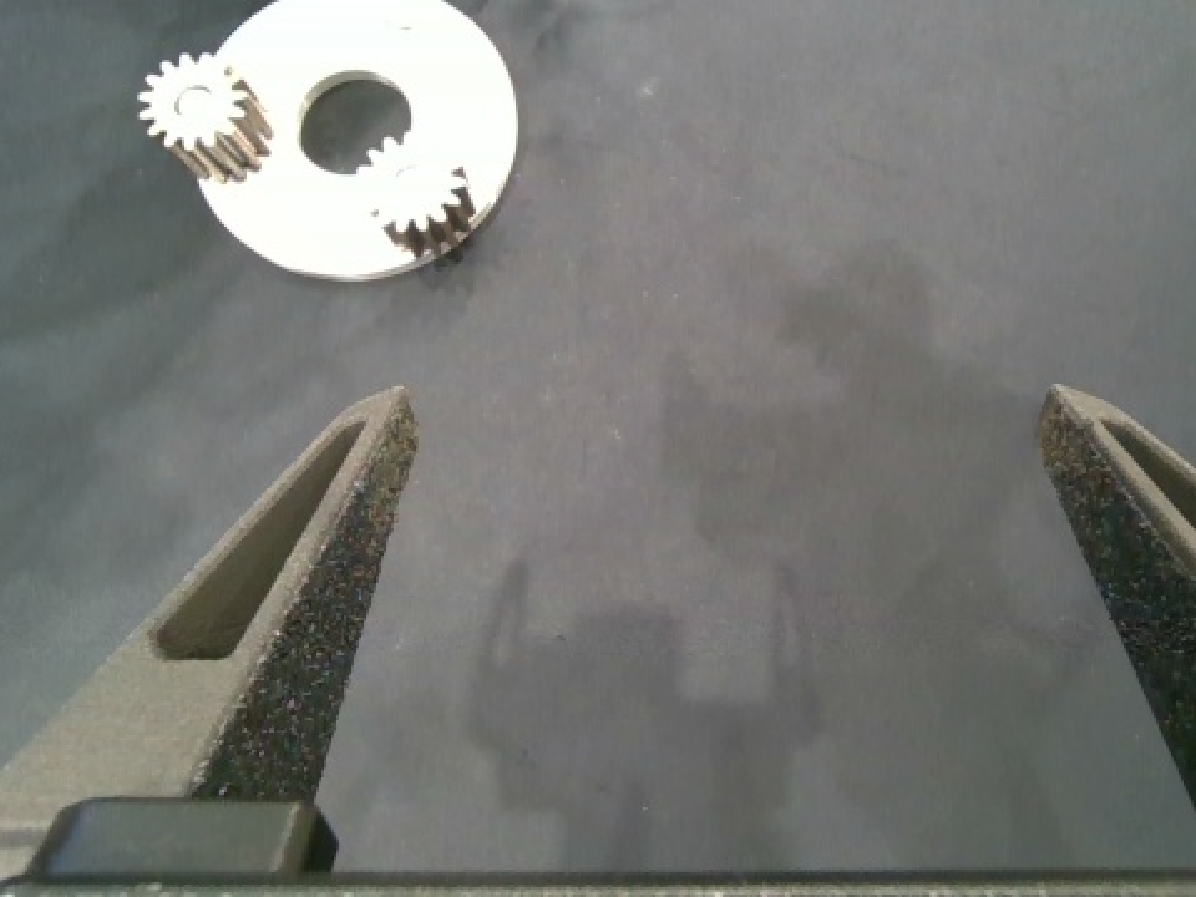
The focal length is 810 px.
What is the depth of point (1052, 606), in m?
0.324
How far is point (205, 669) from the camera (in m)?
0.077
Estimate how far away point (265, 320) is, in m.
0.337
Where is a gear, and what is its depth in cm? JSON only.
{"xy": [200, 100], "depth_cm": 32.3}
